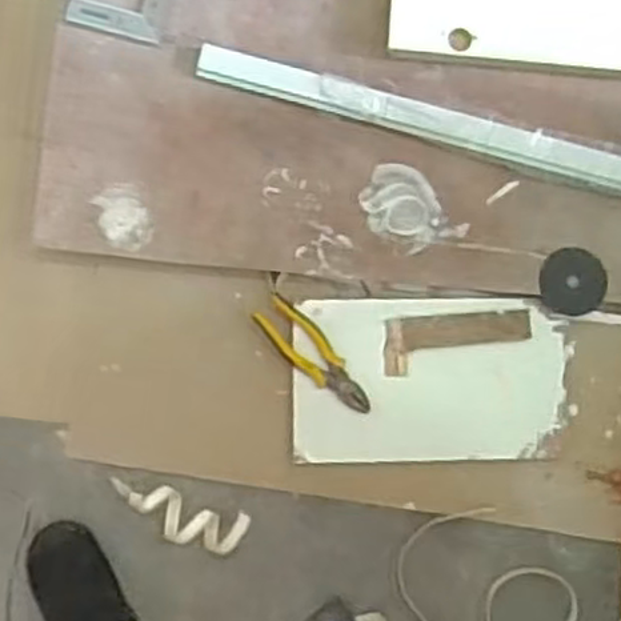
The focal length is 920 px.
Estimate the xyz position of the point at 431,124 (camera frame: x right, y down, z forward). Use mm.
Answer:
(174, -268, 1319)

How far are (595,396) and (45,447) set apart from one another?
0.798 meters

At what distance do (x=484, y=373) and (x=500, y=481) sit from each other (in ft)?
0.524

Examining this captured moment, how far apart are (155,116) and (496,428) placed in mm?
665

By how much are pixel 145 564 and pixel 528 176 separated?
782 mm

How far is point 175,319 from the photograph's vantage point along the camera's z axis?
1327mm

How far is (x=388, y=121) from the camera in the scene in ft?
4.343

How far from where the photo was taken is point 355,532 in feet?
4.396

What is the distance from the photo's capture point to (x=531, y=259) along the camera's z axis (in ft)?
4.432

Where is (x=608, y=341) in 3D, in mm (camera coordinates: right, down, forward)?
(446, 46, 1382)

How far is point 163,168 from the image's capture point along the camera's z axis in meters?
1.305

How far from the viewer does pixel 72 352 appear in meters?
1.328

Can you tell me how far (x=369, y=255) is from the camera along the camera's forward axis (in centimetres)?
133.1

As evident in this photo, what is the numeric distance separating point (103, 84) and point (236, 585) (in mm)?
731

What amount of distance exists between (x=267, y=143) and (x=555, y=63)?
43.7 centimetres

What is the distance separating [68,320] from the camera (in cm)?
132.2

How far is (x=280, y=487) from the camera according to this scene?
1.339 metres

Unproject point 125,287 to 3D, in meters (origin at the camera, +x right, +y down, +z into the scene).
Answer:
(-0.263, -0.034, 1.315)
